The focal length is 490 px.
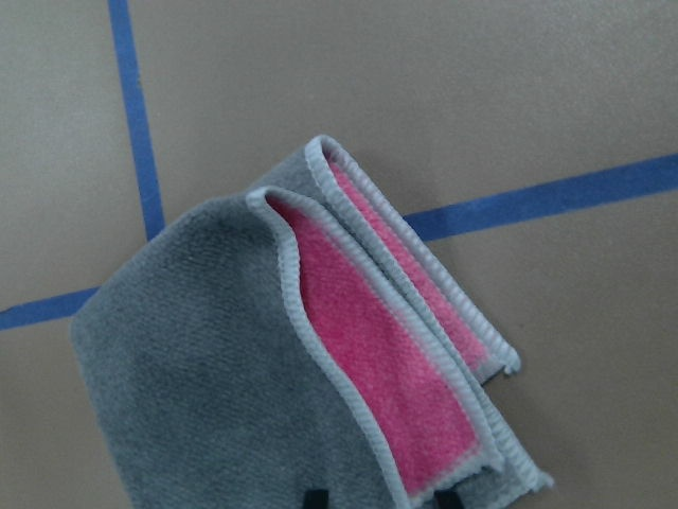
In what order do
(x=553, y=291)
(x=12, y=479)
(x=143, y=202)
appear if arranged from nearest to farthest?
(x=553, y=291)
(x=143, y=202)
(x=12, y=479)

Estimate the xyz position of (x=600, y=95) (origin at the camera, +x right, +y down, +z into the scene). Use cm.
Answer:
(7.8, -4.7, 14.5)

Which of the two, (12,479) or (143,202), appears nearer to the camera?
(143,202)

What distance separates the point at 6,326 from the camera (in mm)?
229

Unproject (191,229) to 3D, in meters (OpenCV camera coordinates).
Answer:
(-0.051, -0.008, 0.168)

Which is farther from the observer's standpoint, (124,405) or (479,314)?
(124,405)

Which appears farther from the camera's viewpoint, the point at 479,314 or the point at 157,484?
the point at 157,484

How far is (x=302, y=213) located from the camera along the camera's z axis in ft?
0.51

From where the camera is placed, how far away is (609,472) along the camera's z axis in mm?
143

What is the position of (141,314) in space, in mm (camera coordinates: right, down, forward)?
(-71, 22, 176)

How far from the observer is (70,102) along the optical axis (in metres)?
0.22

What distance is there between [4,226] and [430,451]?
21.7 centimetres

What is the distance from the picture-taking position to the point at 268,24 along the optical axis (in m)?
0.18

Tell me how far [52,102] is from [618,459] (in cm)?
26.1

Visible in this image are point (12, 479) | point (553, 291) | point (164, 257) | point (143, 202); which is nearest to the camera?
point (553, 291)

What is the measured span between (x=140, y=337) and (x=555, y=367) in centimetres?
14.0

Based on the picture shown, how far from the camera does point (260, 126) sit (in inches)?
7.27

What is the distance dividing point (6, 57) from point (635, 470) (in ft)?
1.00

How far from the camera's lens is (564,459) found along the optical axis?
147mm

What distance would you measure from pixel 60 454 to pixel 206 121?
0.522ft

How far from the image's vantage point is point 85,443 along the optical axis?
8.29 inches

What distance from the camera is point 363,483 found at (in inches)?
6.10

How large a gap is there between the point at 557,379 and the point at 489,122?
0.08 metres
